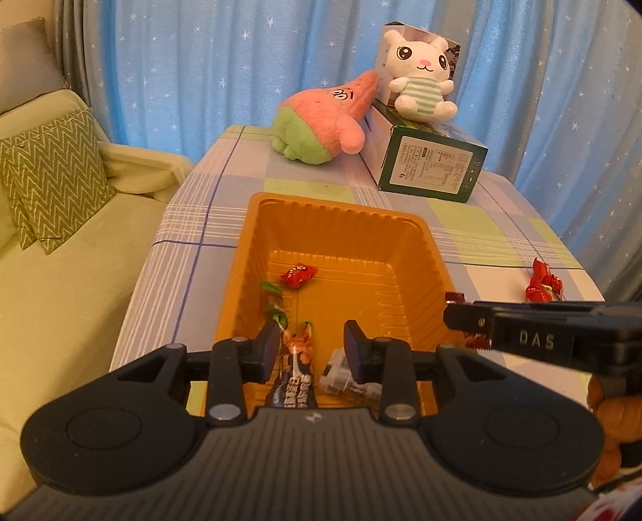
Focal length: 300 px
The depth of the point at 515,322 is 12.5 centimeters.
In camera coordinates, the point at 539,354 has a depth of 10.7 centimeters.
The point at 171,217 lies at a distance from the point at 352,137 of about 32.3 centimeters.
